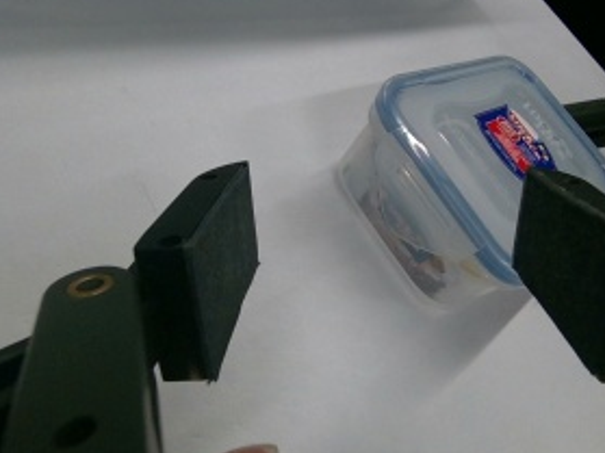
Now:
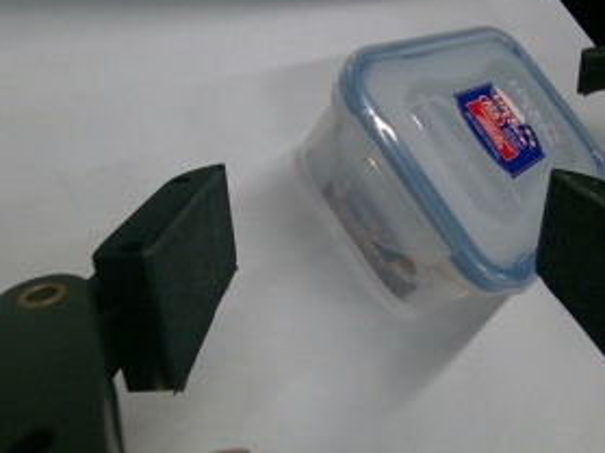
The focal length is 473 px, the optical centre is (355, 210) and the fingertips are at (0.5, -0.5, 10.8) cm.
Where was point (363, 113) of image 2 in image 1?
[397, 131]
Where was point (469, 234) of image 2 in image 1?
[492, 233]
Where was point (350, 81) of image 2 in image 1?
[385, 103]
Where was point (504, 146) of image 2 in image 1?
[520, 159]
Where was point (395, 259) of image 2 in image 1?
[426, 259]
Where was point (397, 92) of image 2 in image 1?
[426, 113]
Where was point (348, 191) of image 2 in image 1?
[383, 200]
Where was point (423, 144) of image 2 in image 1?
[450, 157]
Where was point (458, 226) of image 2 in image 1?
[482, 227]
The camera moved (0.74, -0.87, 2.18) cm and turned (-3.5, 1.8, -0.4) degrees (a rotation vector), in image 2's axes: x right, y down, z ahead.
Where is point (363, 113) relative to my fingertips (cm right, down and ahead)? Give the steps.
Same point in image 1: (397, 131)
Lens distortion: small
Without the rotation = (397, 131) rotated by (3.5, -1.8, 0.4) degrees = (383, 101)
Disparity in x = 383 − 363 = 20 px
Pixels from centre = 383 − 355 = 28 px
Depth = (focal length × move right − pixels from centre × move ahead) ÷ disparity = (473 × 0.74 − 28 × 2.18) ÷ 20 = (350.02 − 61.04) ÷ 20 = 288.98 ÷ 20 = 14.4 cm
Right of the camera = (x − centre x) × depth ÷ focal length = (363 − 355) × 14.4 ÷ 473 = 0.2 cm
Down from the camera = (y − centre y) × depth ÷ focal length = (113 − 210) × 14.4 ÷ 473 = -3.0 cm
Offset = (right, down, depth) − fingertips = (0.2, -3.0, 14.4) − (0.5, -0.5, 10.8) = (-0.3, -2.5, 3.6) cm
Would closing now pinch that exact spot? no
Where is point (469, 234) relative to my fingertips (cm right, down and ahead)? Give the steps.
Same point in image 1: (492, 233)
Lens distortion: small
Without the rotation = (492, 233) rotated by (3.5, -1.8, 0.4) degrees = (476, 205)
Disparity in y = 205 − 234 = -29 px
Pixels from centre = 205 − 210 = -5 px
Depth = (focal length × move down − pixels from centre × move ahead) ÷ disparity = (473 × (-0.87) − (-5) × 2.18) ÷ (-29) = (-411.51 − (-10.9)) ÷ (-29) = -400.61 ÷ (-29) = 13.8 cm
Right of the camera = (x − centre x) × depth ÷ focal length = (469 − 355) × 13.8 ÷ 473 = 3.3 cm
Down from the camera = (y − centre y) × depth ÷ focal length = (234 − 210) × 13.8 ÷ 473 = 0.7 cm
Offset = (right, down, depth) − fingertips = (3.3, 0.7, 13.8) − (0.5, -0.5, 10.8) = (2.8, 1.2, 3.0) cm
Would closing now pinch that exact spot? no
